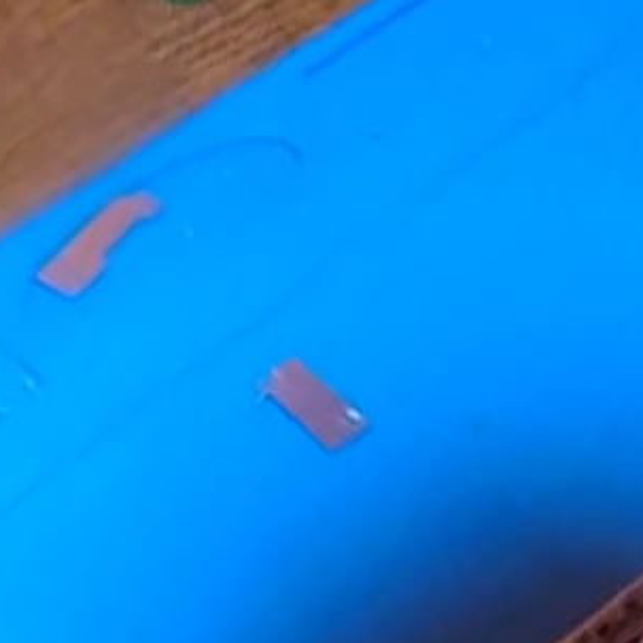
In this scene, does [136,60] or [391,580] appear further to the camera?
[136,60]

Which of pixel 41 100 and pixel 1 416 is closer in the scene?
pixel 1 416

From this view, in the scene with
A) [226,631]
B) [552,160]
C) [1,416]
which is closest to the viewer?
[226,631]

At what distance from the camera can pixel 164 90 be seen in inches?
11.14

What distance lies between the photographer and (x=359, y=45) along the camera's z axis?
291 mm

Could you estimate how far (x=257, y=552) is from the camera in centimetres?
21.6

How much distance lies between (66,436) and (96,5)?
0.10 metres

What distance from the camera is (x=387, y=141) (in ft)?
0.88

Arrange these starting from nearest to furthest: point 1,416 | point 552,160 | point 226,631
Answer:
point 226,631 < point 1,416 < point 552,160

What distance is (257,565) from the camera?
8.47 inches

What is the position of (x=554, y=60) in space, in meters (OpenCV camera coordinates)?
(0.042, -0.047, 0.286)

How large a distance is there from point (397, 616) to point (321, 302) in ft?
0.19

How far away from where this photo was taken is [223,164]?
26.7 centimetres

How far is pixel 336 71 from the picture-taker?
0.28 meters

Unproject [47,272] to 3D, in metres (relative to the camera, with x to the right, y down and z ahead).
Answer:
(-0.045, -0.008, 0.251)

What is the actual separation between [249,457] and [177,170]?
0.06 m

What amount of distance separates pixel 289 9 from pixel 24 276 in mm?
84

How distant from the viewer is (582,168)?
270 millimetres

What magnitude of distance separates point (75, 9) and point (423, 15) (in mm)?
67

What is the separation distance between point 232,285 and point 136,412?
1.16 inches

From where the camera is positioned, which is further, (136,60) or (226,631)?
(136,60)

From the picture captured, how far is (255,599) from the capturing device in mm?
211

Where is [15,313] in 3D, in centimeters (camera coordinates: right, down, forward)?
(-4.9, -0.1, 24.6)
